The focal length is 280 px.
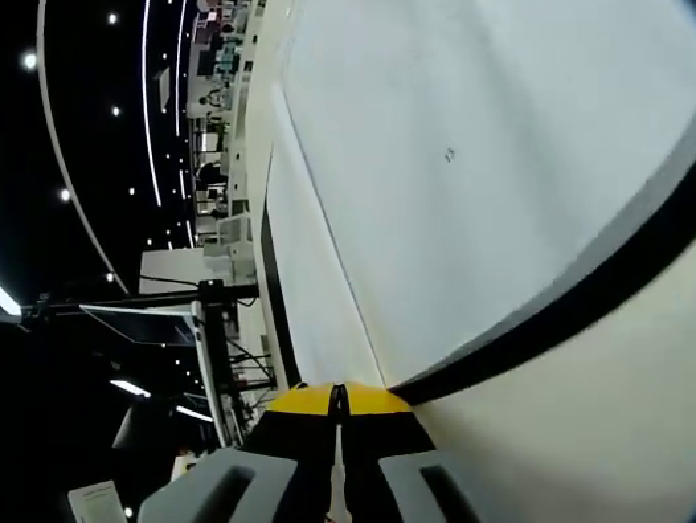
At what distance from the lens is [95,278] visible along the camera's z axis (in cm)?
262.3

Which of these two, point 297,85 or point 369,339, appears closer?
point 369,339

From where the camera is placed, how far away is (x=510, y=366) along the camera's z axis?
57 mm

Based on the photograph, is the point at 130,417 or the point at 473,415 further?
the point at 130,417

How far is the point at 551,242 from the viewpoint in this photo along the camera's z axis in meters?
0.039

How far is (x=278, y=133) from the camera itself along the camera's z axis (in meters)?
0.262

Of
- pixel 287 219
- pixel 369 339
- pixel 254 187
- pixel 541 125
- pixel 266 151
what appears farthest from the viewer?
pixel 254 187

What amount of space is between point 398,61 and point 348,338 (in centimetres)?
11.9

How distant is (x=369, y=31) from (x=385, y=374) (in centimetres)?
13.3

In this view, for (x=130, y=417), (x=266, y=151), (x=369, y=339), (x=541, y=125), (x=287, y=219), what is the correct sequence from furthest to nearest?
(x=130, y=417), (x=266, y=151), (x=287, y=219), (x=369, y=339), (x=541, y=125)

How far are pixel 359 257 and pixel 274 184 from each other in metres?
0.235

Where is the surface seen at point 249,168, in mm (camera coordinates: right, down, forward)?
(-254, -243, 668)

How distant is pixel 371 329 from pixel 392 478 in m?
0.062

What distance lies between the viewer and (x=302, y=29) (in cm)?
15.9

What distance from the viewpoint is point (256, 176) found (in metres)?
0.515

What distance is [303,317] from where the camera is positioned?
217mm

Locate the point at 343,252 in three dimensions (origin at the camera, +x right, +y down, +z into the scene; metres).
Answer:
(-0.002, -0.004, 0.124)

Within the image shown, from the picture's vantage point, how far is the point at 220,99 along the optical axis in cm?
462.1

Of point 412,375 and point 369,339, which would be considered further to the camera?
point 369,339

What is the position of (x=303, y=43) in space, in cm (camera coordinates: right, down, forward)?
(-3.0, -16.0, 15.7)

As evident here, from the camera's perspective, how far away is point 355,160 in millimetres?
104

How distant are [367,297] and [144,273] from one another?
504.1 centimetres

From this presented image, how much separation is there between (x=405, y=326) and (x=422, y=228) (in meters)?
0.032
